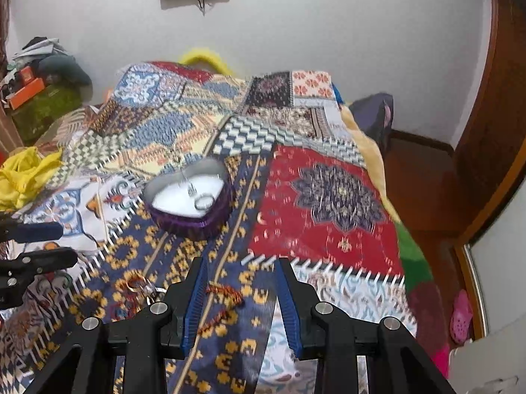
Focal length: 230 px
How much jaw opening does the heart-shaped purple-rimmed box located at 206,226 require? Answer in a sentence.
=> From the image, the width of the heart-shaped purple-rimmed box located at 206,226 is estimated at 90 mm.
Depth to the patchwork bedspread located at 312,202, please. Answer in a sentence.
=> The patchwork bedspread located at 312,202 appears at a camera distance of 239 mm.
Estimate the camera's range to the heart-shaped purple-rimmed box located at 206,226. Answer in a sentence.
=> From the lens, the heart-shaped purple-rimmed box located at 206,226 is about 212 mm away.
